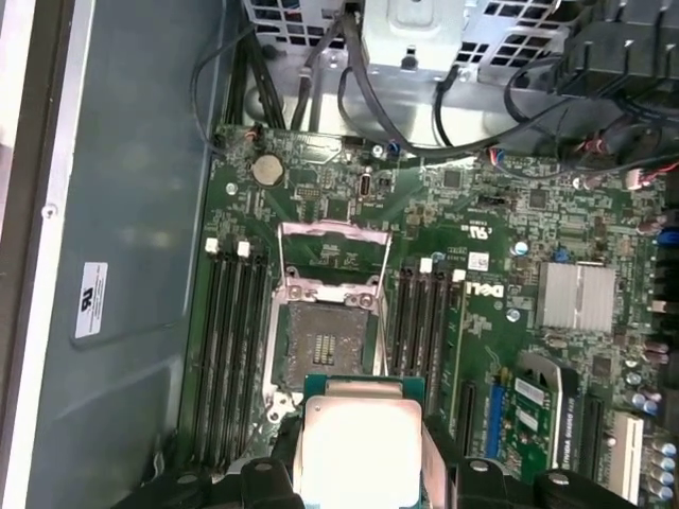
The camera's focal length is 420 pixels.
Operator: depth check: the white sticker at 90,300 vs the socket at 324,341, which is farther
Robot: socket
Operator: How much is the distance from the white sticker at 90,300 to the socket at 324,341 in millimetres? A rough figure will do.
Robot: 144
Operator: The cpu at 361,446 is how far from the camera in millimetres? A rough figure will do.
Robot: 149
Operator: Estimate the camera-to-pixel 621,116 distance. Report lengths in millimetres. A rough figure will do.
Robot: 283
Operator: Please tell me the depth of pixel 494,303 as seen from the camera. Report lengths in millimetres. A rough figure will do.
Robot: 277
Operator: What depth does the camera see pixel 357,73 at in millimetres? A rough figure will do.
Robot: 217
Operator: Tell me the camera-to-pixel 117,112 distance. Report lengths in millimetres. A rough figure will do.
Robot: 173
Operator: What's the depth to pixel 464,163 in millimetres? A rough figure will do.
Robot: 281
